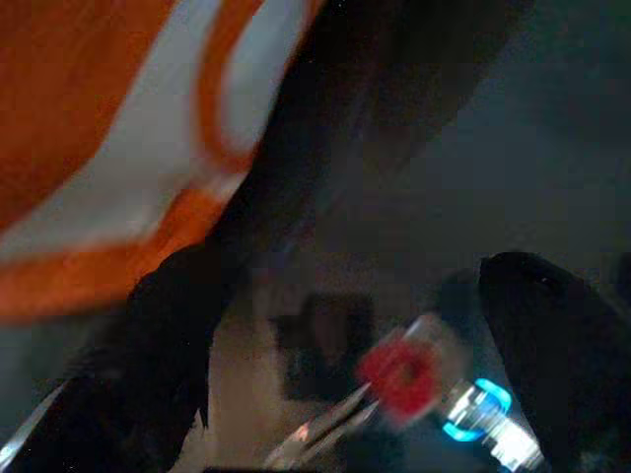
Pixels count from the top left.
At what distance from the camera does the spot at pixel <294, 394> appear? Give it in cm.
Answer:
It's 13.8 centimeters away.
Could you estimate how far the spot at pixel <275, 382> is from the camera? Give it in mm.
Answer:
Depth: 140 millimeters.
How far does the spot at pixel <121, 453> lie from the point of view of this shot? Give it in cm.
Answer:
It's about 6.0 centimeters away.
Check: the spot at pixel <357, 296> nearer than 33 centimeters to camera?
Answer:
Yes.
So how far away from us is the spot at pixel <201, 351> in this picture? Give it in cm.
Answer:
The camera is 7.7 centimeters from the spot at pixel <201, 351>.
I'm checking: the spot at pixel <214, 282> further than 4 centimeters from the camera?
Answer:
Yes.
